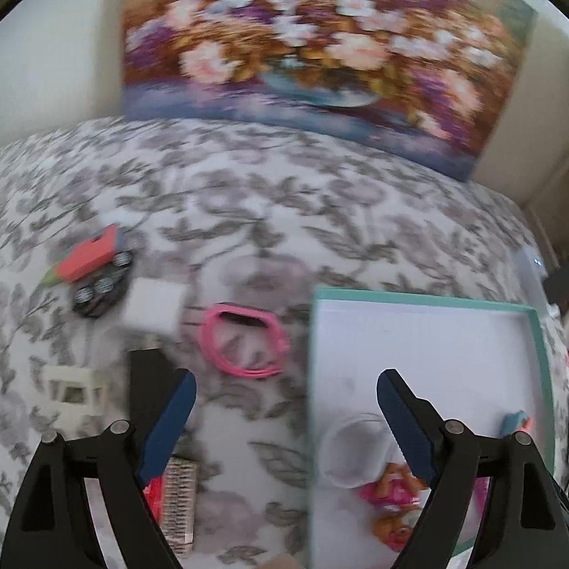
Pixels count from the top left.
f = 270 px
width of the pink wristband	6.2 cm
camera-to-floral cloth at column 247, row 214 distance	24.5 cm
